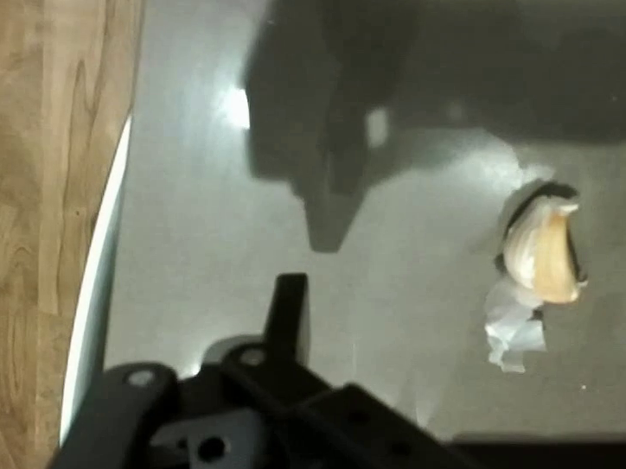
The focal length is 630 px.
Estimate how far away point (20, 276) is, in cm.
136.4
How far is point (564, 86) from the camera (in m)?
0.155
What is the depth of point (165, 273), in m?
0.187
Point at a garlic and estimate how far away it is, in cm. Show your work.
Location: (539, 263)
Opposite edges: (537, 197), (546, 301)
Size in pixels = √((546 - 537)² + (301 - 197)²) = 104 px
Physical size ≈ 2.9 cm
Distance = focal length · physical size / size in pixels = 630 · 2.9 / 104 = 17.6 cm
